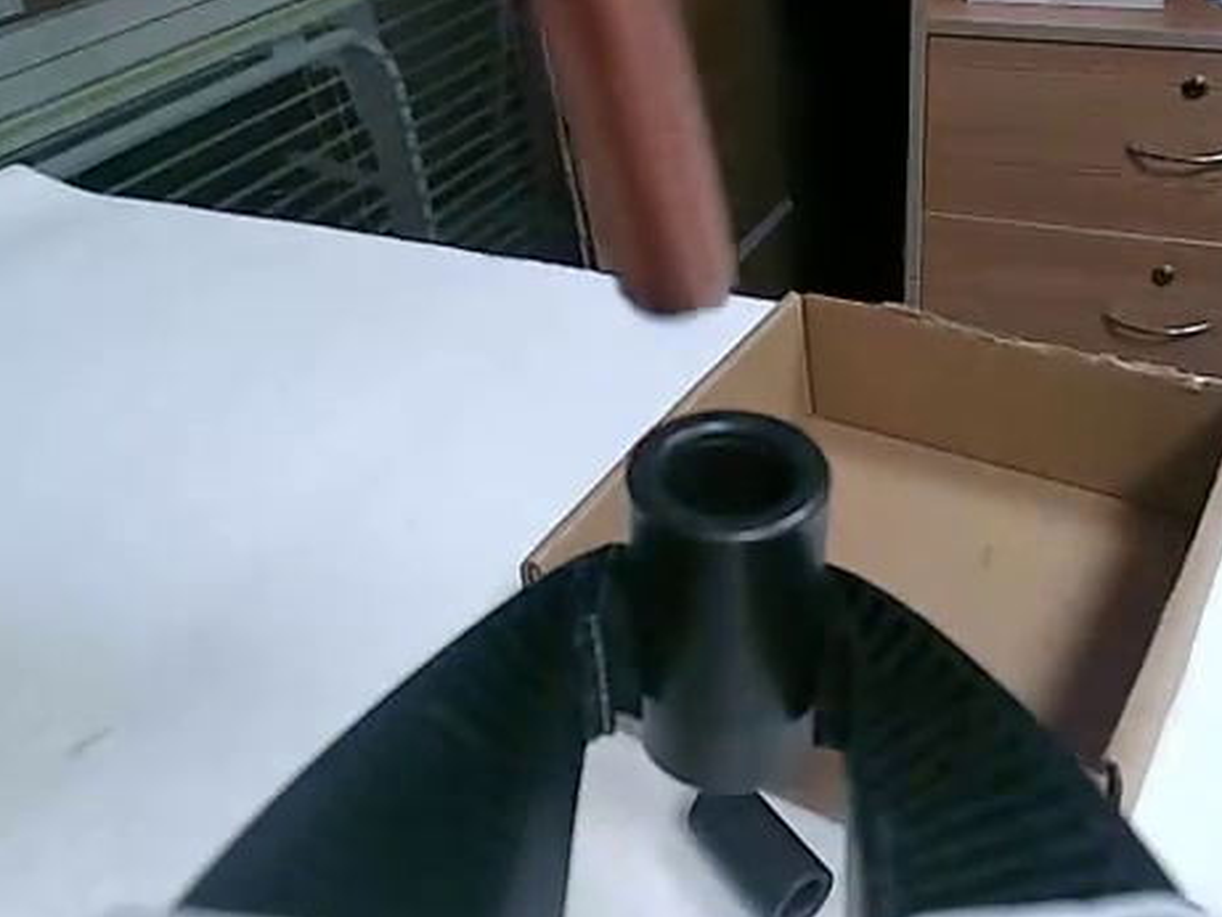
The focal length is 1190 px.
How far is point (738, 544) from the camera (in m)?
0.111
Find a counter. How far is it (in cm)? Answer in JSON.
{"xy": [210, 438], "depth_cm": 45.0}
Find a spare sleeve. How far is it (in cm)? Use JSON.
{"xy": [762, 857], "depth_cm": 27.1}
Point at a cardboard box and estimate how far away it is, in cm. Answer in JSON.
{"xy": [1029, 377], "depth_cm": 38.0}
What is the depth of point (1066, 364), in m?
0.372
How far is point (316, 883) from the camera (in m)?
0.083
